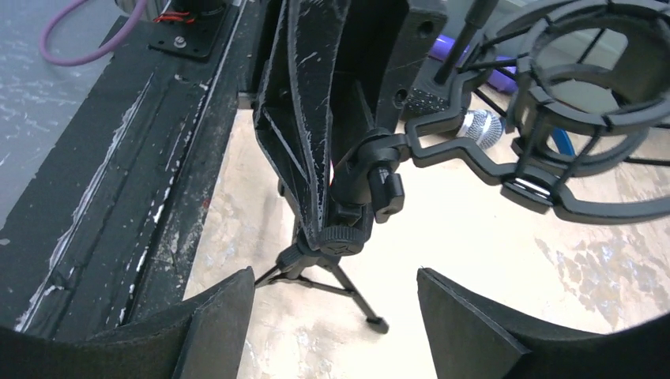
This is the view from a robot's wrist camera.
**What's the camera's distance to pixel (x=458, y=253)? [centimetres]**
36.4 cm

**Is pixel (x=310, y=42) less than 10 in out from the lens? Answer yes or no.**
Yes

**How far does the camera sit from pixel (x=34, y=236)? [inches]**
10.8 in

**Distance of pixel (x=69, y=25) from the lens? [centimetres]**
39.7 cm

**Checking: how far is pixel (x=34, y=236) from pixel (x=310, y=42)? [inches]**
11.5 in

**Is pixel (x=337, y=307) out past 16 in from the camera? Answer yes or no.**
No

